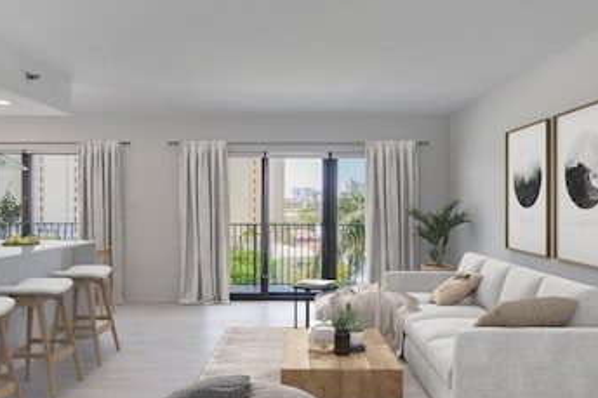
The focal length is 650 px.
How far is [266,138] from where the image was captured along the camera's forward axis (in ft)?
28.2

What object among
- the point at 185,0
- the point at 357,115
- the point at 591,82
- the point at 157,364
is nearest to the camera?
the point at 185,0

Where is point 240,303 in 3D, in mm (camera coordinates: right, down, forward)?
(-764, 1367, 8497)

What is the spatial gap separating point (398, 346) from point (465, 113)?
11.7 ft

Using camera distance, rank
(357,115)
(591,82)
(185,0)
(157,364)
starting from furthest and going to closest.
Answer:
(357,115) → (157,364) → (591,82) → (185,0)

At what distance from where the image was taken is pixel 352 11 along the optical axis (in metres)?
3.96

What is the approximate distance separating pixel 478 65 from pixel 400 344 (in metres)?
2.45

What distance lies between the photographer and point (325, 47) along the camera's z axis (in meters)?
4.87

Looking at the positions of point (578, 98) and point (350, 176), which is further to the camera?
point (350, 176)

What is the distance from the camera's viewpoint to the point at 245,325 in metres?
6.86

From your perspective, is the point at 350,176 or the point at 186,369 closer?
the point at 186,369

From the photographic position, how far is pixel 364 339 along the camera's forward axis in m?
4.88

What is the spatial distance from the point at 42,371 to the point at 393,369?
2855 millimetres

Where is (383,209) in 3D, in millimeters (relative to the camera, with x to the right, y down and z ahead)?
(1101, 137, 8495)

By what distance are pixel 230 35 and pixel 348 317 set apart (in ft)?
6.93

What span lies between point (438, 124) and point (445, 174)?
0.68 metres

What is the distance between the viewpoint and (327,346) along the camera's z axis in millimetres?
4587

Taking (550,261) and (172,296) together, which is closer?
(550,261)

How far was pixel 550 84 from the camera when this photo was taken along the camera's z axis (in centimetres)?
523

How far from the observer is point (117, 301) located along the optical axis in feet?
27.6

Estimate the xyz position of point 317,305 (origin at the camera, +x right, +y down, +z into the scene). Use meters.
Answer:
(0.17, 0.98, 5.99)

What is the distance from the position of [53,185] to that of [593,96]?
24.1ft

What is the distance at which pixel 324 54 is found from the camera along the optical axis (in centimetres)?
509
